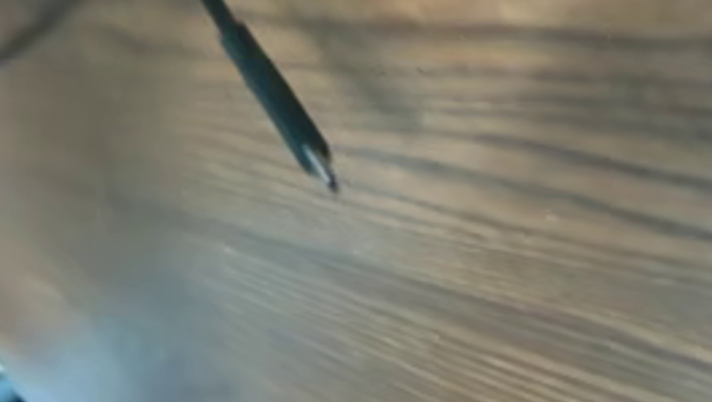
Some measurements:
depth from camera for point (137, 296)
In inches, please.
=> Around 15.5 in
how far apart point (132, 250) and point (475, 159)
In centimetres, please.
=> Around 23.2 cm
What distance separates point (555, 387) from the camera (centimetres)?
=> Around 18.5 cm
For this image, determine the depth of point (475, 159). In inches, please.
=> Around 6.5 in
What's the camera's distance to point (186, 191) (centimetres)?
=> Around 28.7 cm
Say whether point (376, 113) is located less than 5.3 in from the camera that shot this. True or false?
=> False
